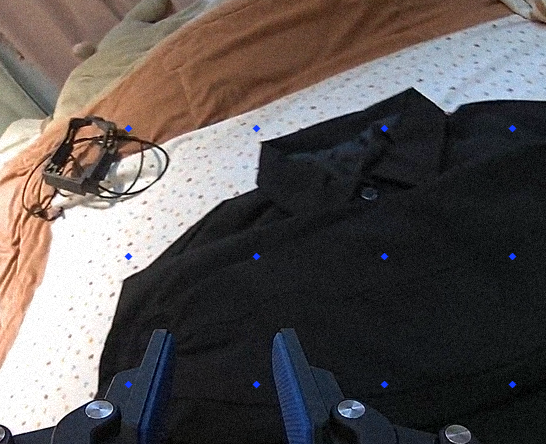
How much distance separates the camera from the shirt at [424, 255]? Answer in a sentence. It's 220 mm away.
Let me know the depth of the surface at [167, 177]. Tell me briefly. Depth: 532 mm.
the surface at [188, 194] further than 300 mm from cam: Yes
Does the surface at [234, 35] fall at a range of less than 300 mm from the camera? No
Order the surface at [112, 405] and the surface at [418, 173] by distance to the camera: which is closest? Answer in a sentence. I'd say the surface at [112, 405].
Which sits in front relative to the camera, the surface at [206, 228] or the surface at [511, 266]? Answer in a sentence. I'd say the surface at [511, 266].
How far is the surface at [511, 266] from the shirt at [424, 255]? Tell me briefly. Estimated: 59 mm.
